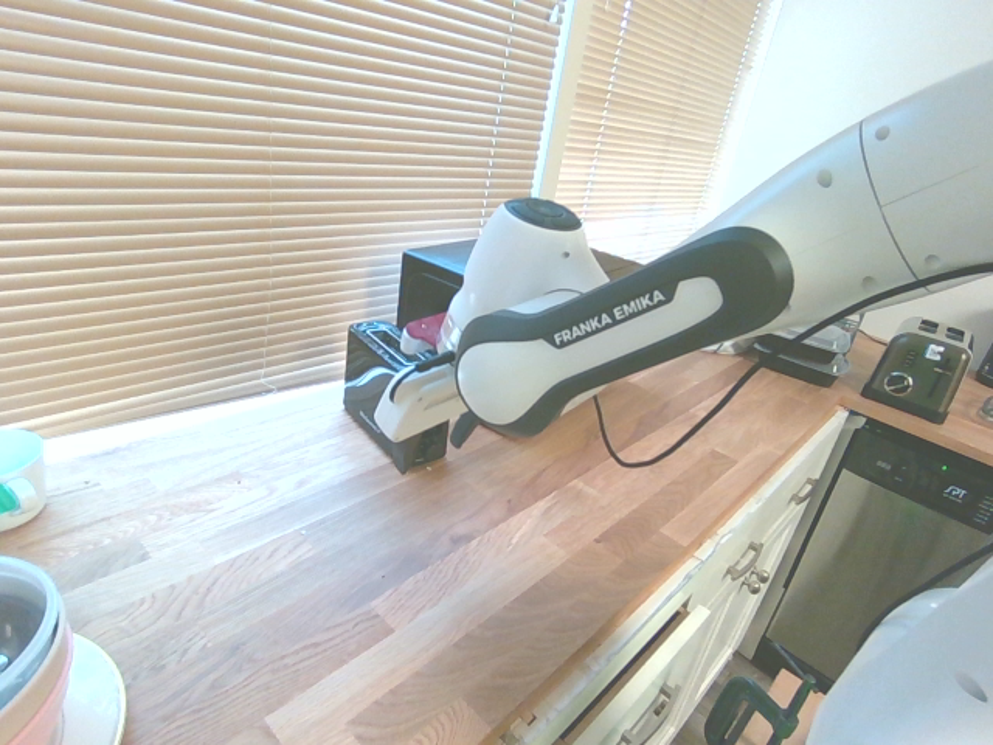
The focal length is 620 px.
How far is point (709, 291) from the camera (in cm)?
36.4
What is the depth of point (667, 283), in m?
0.374
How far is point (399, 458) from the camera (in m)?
0.701
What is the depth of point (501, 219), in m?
0.519
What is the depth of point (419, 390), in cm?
58.0
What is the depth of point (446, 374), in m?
0.603
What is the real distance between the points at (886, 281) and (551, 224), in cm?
24.9
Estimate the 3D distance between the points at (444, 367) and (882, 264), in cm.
37.7
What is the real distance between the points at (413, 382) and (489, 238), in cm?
15.4
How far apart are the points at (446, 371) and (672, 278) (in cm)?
28.7
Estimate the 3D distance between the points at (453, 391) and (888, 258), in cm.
40.0
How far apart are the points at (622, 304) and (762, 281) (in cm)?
8.3
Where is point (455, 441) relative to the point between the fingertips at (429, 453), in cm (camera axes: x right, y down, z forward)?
3.1, -1.3, 2.2
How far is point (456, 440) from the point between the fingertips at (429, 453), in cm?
4.1
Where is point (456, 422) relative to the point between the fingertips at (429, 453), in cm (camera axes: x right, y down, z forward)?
3.3, -3.7, 1.0
